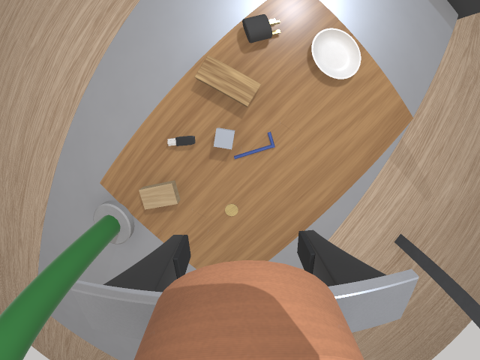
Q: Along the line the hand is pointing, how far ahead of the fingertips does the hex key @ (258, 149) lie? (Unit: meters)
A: 0.283 meters
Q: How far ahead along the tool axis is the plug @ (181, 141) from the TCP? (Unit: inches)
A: 10.8 inches
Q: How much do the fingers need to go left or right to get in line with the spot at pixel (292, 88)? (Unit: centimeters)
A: 8.7 centimeters right
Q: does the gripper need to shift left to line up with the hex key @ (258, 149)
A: no
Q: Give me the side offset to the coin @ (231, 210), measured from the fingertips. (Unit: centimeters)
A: 1.7 centimeters left
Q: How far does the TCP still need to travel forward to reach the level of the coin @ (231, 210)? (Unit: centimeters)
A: 28.7 centimeters
